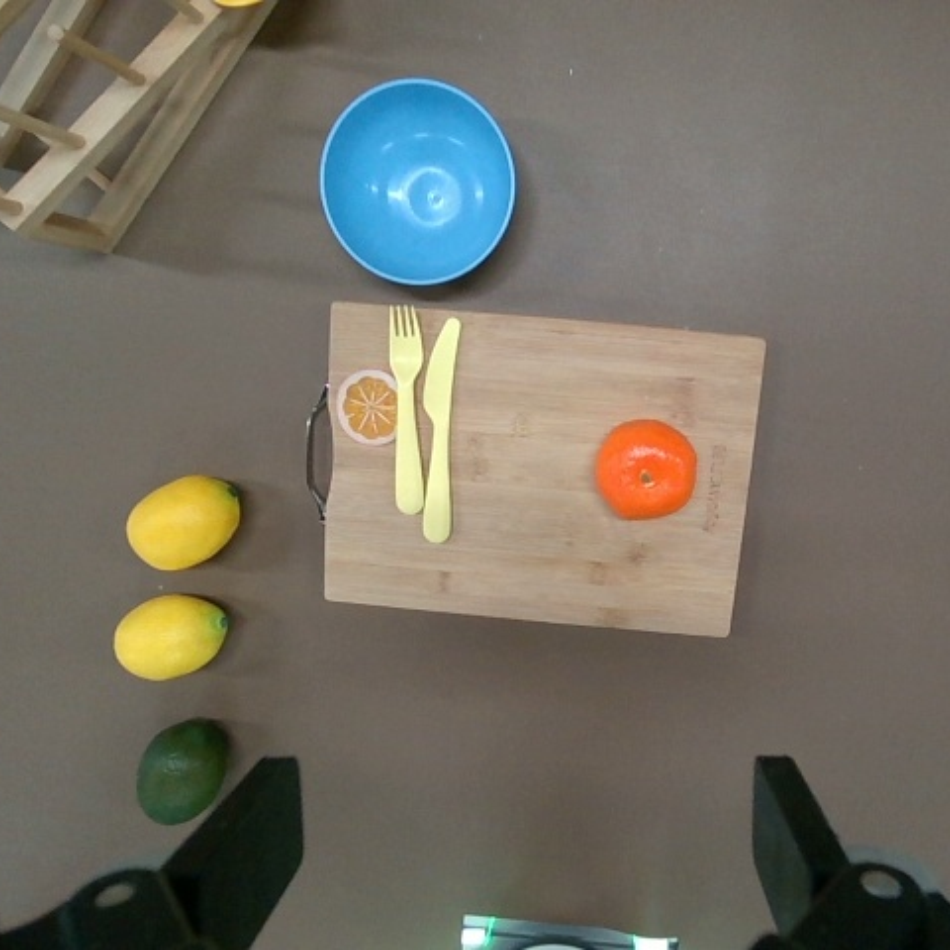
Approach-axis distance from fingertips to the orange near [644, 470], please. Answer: 37.3cm
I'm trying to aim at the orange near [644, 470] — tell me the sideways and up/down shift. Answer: right 5.5cm, up 3.9cm
